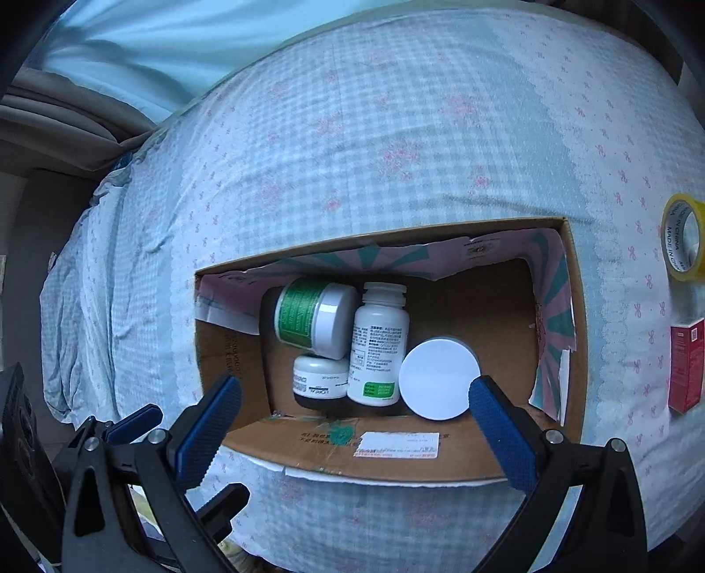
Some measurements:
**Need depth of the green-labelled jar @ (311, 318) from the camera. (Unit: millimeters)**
Roughly 213 mm.

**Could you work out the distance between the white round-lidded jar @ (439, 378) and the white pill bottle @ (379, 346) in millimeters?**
Roughly 54 mm.

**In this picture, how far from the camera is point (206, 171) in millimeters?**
Roughly 376 mm.

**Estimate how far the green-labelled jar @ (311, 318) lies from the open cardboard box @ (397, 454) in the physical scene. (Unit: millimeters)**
Roughly 127 mm.

